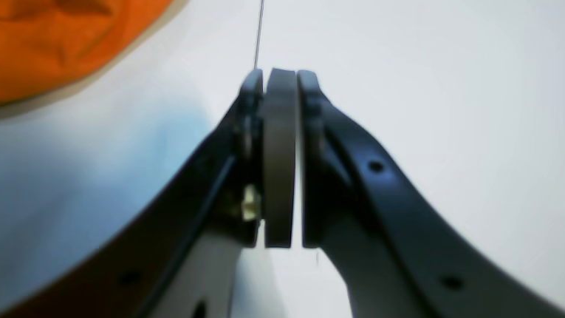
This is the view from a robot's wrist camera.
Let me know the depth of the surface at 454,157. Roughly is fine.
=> 8 in
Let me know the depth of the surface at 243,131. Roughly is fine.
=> 4 in
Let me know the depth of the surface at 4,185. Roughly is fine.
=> 7 in
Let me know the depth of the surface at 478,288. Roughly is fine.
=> 2 in
